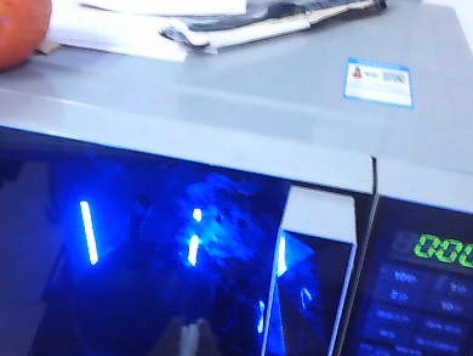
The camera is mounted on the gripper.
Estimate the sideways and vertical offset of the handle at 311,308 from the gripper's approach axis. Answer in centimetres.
4.2 centimetres right, then 15.0 centimetres down
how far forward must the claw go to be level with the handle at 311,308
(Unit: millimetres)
127 millimetres
